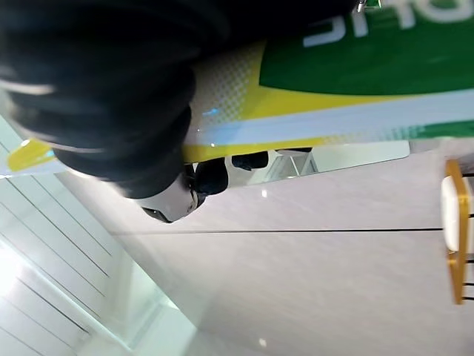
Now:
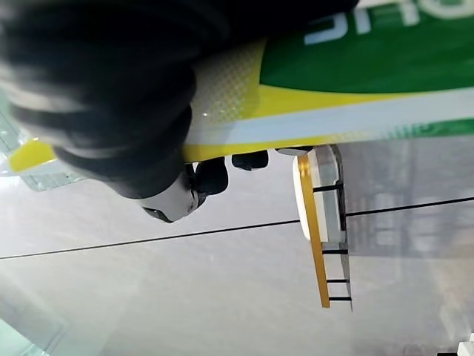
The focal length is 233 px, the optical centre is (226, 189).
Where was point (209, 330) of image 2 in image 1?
[320, 308]
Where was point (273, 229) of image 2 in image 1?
[400, 232]
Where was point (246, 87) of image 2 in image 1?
moved
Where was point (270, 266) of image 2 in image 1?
[392, 262]
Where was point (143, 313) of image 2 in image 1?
[263, 286]
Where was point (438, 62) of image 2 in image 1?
on the gripper
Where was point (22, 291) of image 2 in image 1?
[170, 260]
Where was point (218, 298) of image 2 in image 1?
[334, 283]
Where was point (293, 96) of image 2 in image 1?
moved
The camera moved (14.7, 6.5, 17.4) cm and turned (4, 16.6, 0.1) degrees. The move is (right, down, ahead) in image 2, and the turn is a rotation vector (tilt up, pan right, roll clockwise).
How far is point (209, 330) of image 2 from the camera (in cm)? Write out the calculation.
Match in image 1: (320, 308)
Lens distortion: small
Without the rotation = (320, 308) rotated by (-4, -16.6, -0.1) degrees = (250, 320)
Shift in x = 250 - 209 = 41 px
Pixels from centre = 250 - 226 = 24 px
Depth = (focal length * move right - pixels from centre * move ahead) / shift = (233 * 14.7 - 24 * 17.4) / 41 = (3425.1 - 417.6) / 41 = 3007.5 / 41 = 73.4 cm
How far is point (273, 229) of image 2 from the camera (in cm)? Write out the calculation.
Match in image 1: (400, 232)
Lens distortion: small
Without the rotation = (400, 232) rotated by (-4, -16.6, -0.1) degrees = (313, 241)
Shift in x = 313 - 273 = 40 px
Pixels from centre = 313 - 226 = 87 px
Depth = (focal length * move right - pixels from centre * move ahead) / shift = (233 * 14.7 - 87 * 17.4) / 40 = (3425.1 - 1513.8) / 40 = 1911.3 / 40 = 47.8 cm
